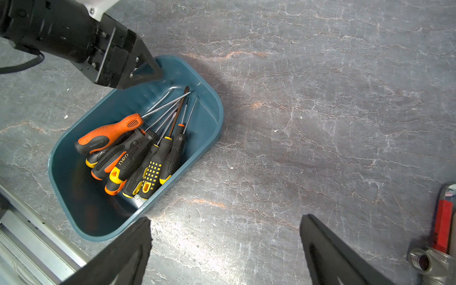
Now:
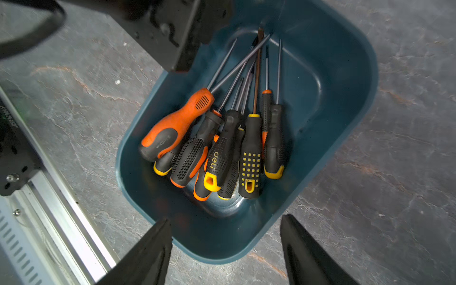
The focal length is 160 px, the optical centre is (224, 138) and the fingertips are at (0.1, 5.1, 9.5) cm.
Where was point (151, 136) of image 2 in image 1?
[87, 138]
